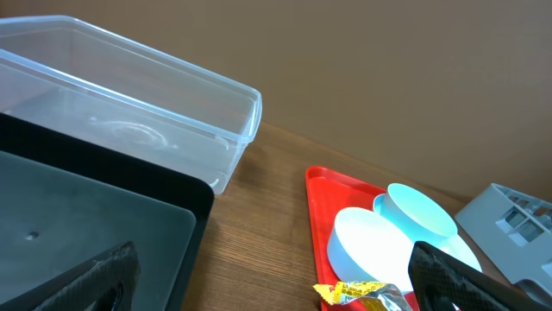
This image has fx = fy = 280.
**The yellow wrapper sideways from the fingers: how far?**
9 cm to the right.

**Work out how far the gripper fingertips are from the black tray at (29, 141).**
About 31 cm straight-line.

**How far up or down in the gripper frame must the TCP shift to be aligned with the yellow wrapper?**
Go 15 cm down.

**Tell me whether the jaws would still fall short of the yellow wrapper once pushed 5.9 cm along their axis.**
yes

